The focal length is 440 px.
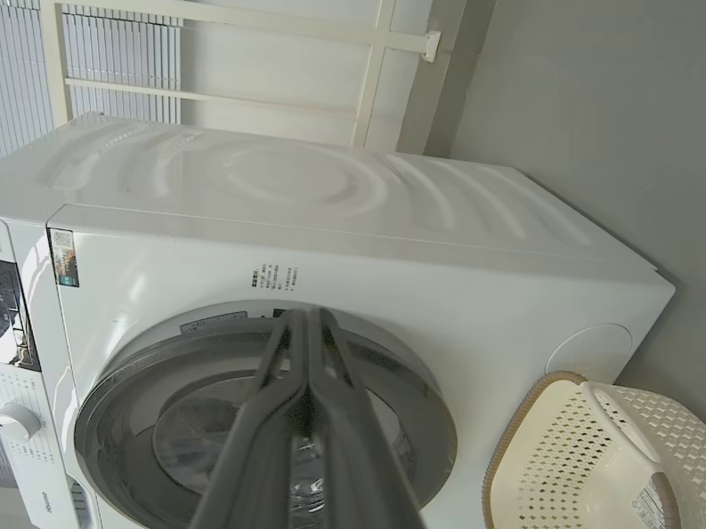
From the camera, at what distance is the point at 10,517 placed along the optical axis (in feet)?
6.378

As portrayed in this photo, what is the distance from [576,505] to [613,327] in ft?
0.942

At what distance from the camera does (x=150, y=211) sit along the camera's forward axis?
45.8cm

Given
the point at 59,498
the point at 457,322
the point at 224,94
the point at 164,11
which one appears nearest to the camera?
the point at 457,322

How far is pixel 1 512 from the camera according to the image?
1.957m

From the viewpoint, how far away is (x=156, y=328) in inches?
18.31

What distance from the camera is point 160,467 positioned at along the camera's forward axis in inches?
22.35

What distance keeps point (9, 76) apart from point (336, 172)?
4.047 feet

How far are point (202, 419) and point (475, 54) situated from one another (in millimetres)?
1073

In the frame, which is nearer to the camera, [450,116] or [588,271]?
[588,271]

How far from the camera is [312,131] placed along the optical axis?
142.1 cm

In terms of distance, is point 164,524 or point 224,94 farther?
point 224,94

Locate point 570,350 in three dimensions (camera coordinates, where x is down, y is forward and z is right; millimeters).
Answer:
(107, 566, 262)

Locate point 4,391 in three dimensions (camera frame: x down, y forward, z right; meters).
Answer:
(0.163, 0.490, -0.447)

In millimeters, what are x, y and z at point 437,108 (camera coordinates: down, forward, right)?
(-413, 1218, 216)

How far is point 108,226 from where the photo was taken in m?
0.413

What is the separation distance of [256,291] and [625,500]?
0.555 metres

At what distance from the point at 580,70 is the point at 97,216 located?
2.594ft

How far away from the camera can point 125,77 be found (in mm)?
1270

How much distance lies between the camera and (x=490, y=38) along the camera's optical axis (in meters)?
1.113

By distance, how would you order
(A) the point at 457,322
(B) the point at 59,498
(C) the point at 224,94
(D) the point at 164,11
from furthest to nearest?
(C) the point at 224,94
(D) the point at 164,11
(B) the point at 59,498
(A) the point at 457,322

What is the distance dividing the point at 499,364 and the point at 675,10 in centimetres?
51.8

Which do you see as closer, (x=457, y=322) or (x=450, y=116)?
(x=457, y=322)
